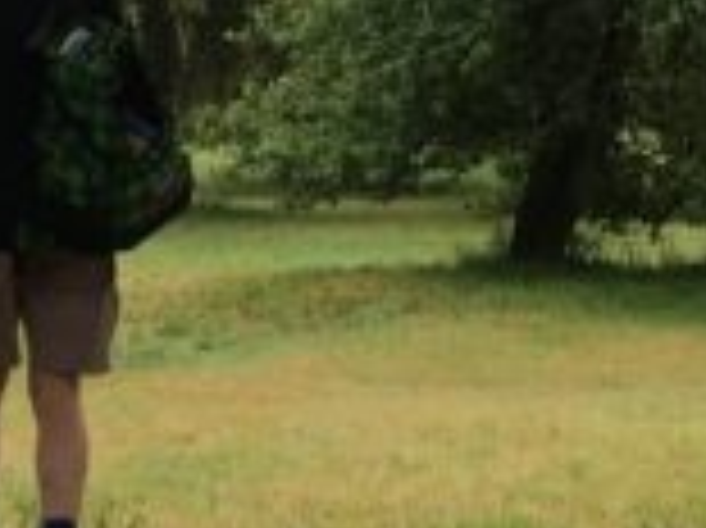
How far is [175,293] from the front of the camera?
1030 inches

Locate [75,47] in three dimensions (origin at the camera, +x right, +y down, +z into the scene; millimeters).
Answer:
(-674, -527, 6777)

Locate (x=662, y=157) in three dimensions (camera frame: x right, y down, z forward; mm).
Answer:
(2906, -1005, 27083)

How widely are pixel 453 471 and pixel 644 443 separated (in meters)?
1.62

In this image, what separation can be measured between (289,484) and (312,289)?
1151cm

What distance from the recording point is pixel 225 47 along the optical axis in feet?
154

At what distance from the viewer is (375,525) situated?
1196 centimetres

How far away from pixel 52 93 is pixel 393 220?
35.6 m

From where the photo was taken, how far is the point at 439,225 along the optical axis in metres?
41.0

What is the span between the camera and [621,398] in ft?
63.4

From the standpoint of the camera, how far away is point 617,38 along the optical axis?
26.1 m

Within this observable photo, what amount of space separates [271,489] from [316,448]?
192 cm

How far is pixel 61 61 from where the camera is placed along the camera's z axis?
266 inches

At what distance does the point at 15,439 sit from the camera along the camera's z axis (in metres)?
16.9

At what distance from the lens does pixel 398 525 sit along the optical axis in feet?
38.8

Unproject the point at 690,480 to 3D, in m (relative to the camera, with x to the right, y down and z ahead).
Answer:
(1.71, 1.11, 14.55)
